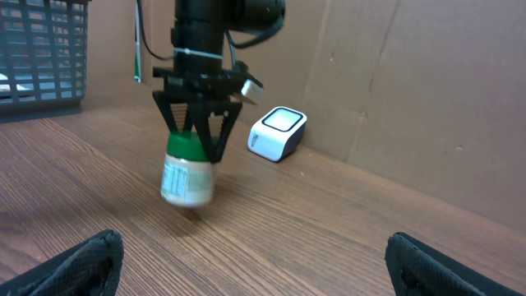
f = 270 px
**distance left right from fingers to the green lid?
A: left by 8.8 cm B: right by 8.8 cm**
A

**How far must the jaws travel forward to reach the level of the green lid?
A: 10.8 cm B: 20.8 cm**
B

